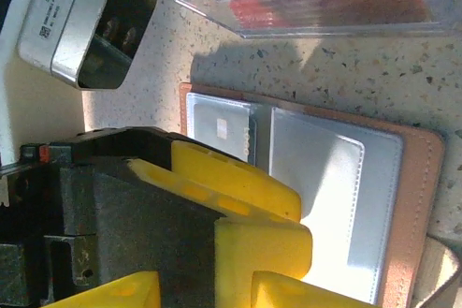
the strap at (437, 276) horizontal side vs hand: right
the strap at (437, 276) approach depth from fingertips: 0.031 m
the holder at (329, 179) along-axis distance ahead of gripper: 0.067 m
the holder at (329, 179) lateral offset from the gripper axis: right by 0.054 m
